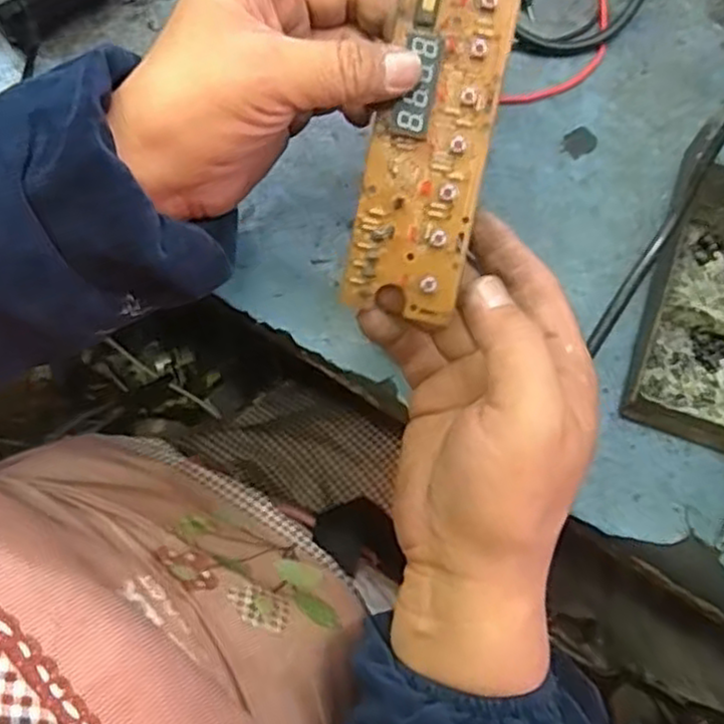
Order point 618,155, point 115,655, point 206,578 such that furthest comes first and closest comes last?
point 618,155 → point 206,578 → point 115,655

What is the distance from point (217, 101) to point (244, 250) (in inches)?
5.38

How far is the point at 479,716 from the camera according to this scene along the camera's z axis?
28.6cm

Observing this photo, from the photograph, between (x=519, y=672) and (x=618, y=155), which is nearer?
(x=519, y=672)

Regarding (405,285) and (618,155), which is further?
(618,155)

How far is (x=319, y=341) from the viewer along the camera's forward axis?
0.384 meters

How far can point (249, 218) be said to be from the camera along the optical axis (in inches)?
16.15

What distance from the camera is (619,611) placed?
0.922 metres

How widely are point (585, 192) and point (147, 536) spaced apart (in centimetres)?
29.8

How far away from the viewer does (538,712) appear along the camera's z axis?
11.34 inches

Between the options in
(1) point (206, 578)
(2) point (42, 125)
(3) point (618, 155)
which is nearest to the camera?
(2) point (42, 125)

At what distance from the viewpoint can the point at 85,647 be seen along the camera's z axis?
0.237 metres

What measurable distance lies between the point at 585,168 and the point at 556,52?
0.275 ft

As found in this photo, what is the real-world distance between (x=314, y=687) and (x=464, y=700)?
8.1 cm

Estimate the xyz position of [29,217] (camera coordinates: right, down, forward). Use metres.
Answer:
(-0.132, -0.058, 0.287)

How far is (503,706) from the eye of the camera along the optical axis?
288mm

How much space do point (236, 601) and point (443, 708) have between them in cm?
10.6

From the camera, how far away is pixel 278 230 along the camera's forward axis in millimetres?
408

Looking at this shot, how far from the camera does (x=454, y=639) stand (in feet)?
0.966

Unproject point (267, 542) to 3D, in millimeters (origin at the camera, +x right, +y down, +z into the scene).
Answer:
(-52, 98, 407)

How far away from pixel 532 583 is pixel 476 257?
0.448ft

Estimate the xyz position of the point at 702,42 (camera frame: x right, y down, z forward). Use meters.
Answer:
(0.211, -0.198, 0.449)

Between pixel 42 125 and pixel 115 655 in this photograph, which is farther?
pixel 42 125
